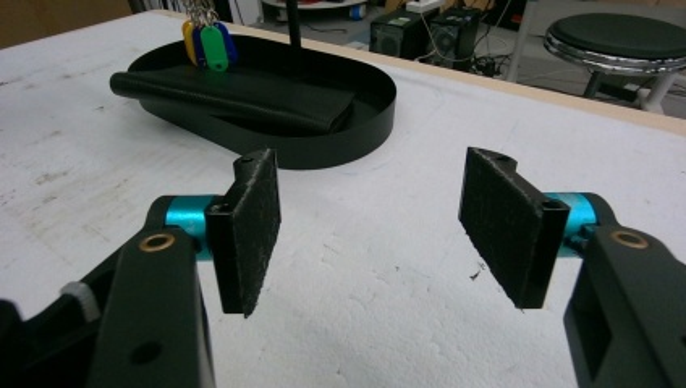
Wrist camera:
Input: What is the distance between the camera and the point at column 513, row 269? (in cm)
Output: Roughly 8.6 centimeters from the viewpoint.
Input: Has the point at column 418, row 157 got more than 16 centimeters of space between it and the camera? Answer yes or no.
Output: Yes.
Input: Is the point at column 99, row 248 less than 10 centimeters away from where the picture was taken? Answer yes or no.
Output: No.
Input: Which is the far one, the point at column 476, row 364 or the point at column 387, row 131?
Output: The point at column 387, row 131.
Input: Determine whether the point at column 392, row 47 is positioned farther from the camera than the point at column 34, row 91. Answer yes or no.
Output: Yes.
